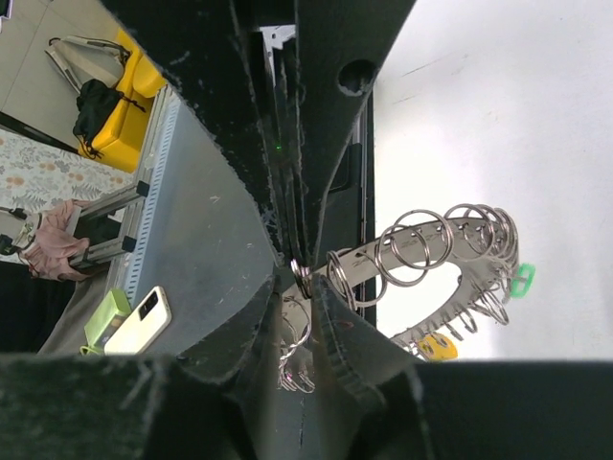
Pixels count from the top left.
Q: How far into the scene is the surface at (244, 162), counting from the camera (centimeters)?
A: 10.3 centimeters
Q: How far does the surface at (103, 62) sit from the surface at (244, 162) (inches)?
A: 112.1 inches
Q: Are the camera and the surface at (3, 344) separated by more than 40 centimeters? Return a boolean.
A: true
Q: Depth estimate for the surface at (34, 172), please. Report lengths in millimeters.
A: 2226 millimeters
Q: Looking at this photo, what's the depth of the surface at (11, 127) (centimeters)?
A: 223.4 centimeters
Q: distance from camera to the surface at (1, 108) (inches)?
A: 87.2 inches
